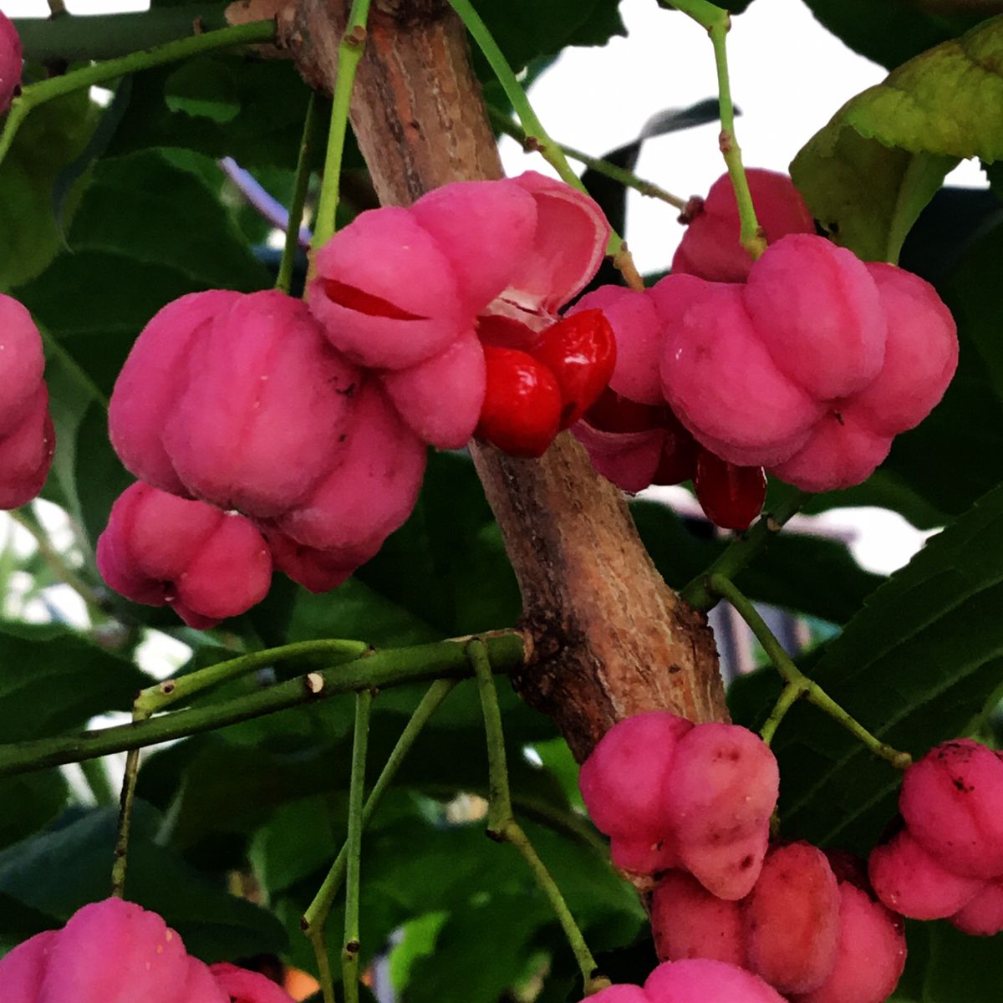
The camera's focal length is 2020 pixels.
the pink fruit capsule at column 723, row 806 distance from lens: 11.3 centimeters
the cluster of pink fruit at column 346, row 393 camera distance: 10.2 centimeters
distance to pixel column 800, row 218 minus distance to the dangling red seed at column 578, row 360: 2.4 centimeters
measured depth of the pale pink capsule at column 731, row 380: 10.9 centimeters
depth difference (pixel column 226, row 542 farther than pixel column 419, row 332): 3.4 centimeters
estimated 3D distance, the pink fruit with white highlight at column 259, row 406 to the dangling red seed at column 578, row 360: 1.8 centimeters
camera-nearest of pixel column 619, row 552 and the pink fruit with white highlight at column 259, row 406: The pink fruit with white highlight at column 259, row 406
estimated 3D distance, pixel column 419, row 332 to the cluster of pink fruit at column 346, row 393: 0.5 centimeters
